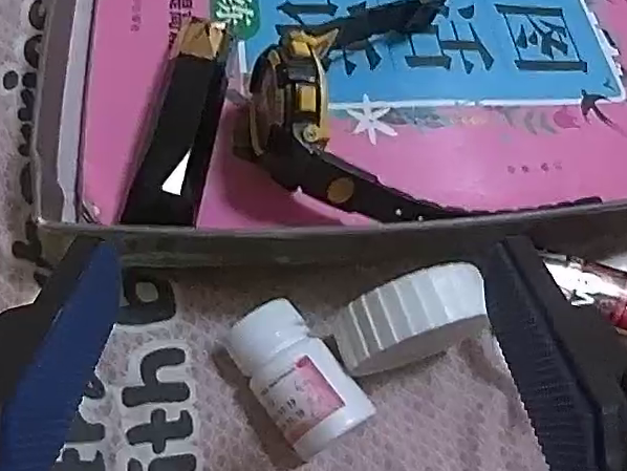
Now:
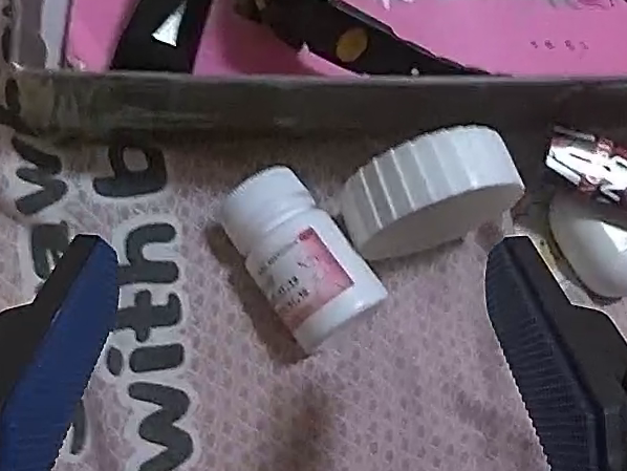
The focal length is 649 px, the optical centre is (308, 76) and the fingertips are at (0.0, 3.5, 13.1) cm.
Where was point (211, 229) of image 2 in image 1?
[217, 353]
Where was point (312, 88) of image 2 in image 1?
[306, 236]
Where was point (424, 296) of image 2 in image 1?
[410, 406]
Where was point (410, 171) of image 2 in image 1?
[393, 308]
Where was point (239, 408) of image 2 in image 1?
out of view
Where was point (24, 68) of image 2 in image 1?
[46, 221]
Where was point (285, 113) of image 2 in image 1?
[282, 253]
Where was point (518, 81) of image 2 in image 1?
[493, 217]
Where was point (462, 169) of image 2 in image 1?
[440, 305]
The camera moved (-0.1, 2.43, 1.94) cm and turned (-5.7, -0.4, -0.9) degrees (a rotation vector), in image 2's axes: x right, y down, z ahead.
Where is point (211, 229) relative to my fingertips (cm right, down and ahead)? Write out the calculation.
Match in image 1: (217, 353)
Lens distortion: too large to triangulate
Estimated depth ≈ 17.8 cm
Right of the camera = (x − centre x) × depth / focal length = (211 − 308) × 17.8 / 649 = -2.7 cm
Down from the camera = (y − centre y) × depth / focal length = (229 − 76) × 17.8 / 649 = 4.2 cm
Offset = (right, down, depth) − fingertips = (-2.7, 4.2, 17.8) − (0.0, 3.5, 13.1) = (-2.7, 0.7, 4.7) cm
Would the fingertips close on that exact spot? no
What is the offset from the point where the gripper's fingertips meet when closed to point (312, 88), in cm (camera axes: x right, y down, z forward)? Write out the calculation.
Match in image 1: (306, 236)
Lens distortion: small
Corrected for the turn = (306, 236) rotated by (5.7, 0.4, 0.9) degrees = (309, 169)
Shift in y = 169 − 88 = 81 px
Pixels from centre = 169 − 76 = 93 px
Depth = (focal length × move down − pixels from centre × move ahead) / shift = (649 × 2.43 − 93 × 1.94) / 81 = (1577.07 − 180.42) / 81 = 1396.65 / 81 = 17.2 cm
Right of the camera = (x − centre x) × depth / focal length = (312 − 308) × 17.2 / 649 = 0.1 cm
Down from the camera = (y − centre y) × depth / focal length = (88 − 76) × 17.2 / 649 = 0.3 cm
Offset = (right, down, depth) − fingertips = (0.1, 0.3, 17.2) − (0.0, 3.5, 13.1) = (0.1, -3.2, 4.1) cm
Would the fingertips close on that exact spot? no
